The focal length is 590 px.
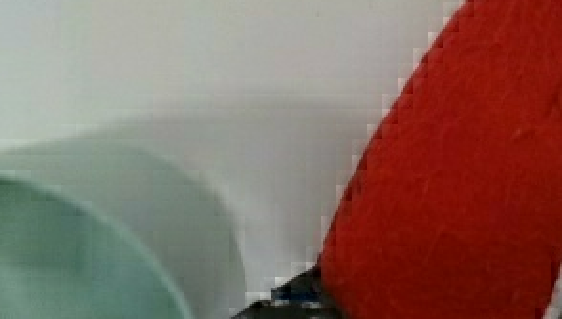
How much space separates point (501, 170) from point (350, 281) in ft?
0.139

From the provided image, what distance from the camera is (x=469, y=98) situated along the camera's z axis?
0.416ft

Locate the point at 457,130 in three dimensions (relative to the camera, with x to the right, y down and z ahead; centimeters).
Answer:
(3.9, -0.6, 12.7)

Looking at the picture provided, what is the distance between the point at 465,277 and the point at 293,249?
9.5 cm

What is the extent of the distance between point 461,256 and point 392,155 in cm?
2.7

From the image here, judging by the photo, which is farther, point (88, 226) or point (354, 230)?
point (88, 226)

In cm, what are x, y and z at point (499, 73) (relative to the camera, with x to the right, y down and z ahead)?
(4.7, -1.8, 12.4)

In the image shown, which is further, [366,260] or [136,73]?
[136,73]

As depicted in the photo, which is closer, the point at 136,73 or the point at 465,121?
the point at 465,121

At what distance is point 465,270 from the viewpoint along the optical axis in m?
0.126

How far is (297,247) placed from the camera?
0.214 metres

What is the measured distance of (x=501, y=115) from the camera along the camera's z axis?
0.404 ft

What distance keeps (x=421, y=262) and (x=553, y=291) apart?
0.093ft

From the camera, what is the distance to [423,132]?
0.428ft

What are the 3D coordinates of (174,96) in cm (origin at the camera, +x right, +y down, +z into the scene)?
(-3.7, -2.2, 21.3)

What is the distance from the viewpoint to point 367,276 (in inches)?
5.29

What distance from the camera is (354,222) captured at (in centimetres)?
13.8

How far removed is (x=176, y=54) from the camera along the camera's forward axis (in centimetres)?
21.2

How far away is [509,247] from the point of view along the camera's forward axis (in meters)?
0.123

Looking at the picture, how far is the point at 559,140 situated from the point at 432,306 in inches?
1.77

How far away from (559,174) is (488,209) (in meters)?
0.016
